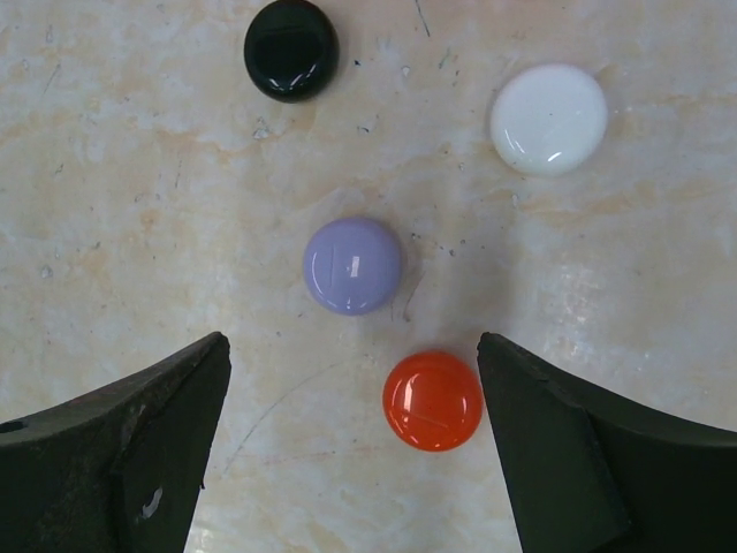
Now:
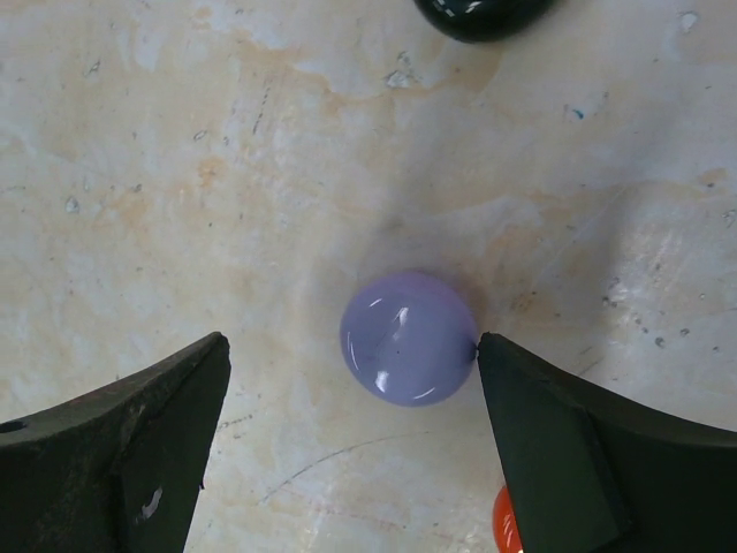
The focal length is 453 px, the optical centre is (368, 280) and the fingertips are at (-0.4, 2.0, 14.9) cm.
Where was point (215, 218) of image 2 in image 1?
[157, 251]
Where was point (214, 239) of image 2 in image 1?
[158, 267]
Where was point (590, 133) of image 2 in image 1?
[375, 139]
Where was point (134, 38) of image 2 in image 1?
[86, 144]
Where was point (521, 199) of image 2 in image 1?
[348, 188]
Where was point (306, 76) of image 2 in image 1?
[204, 144]
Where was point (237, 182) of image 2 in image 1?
[169, 222]
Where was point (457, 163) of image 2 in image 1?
[306, 174]
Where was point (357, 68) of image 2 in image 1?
[235, 132]
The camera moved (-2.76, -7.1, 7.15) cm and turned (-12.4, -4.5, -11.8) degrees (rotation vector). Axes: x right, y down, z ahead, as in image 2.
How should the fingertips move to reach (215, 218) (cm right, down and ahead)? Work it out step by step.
Match in image 1: (157, 251)
Lens distortion: small
Corrected for the turn = (157, 251) rotated by (12.4, 4.5, 11.8) degrees = (210, 112)
Shift in y = 112 - 218 = -106 px
Pixels from centre = 112 - 280 = -168 px
Depth = (focal length * move down - pixels from centre * move ahead) / shift = (453 * (-7.1) - (-168) * 7.15) / (-106) = (-3216.3 - (-1201.2)) / (-106) = -2015.1 / (-106) = 19.0 cm
Right of the camera = (x - centre x) * depth / focal length = (215 - 368) * 19.0 / 453 = -6.4 cm
Down from the camera = (y - centre y) * depth / focal length = (218 - 280) * 19.0 / 453 = -2.6 cm
From the fingertips = (right, down, depth) - fingertips = (-6.4, -2.6, 19.0) - (-0.4, 2.0, 14.9) = (-6.0, -4.6, 4.1) cm
Between the fingers? no
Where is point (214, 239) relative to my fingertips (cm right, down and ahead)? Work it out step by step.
Match in image 1: (158, 267)
Lens distortion: small
Corrected for the turn = (158, 267) rotated by (12.4, 4.5, 11.8) degrees = (209, 129)
Shift in y = 129 - 239 = -110 px
Pixels from centre = 129 - 280 = -151 px
Depth = (focal length * move down - pixels from centre * move ahead) / shift = (453 * (-7.1) - (-151) * 7.15) / (-110) = (-3216.3 - (-1079.65)) / (-110) = -2136.65 / (-110) = 19.4 cm
Right of the camera = (x - centre x) * depth / focal length = (214 - 368) * 19.4 / 453 = -6.6 cm
Down from the camera = (y - centre y) * depth / focal length = (239 - 280) * 19.4 / 453 = -1.8 cm
From the fingertips = (right, down, depth) - fingertips = (-6.6, -1.8, 19.4) - (-0.4, 2.0, 14.9) = (-6.2, -3.8, 4.5) cm
Between the fingers? no
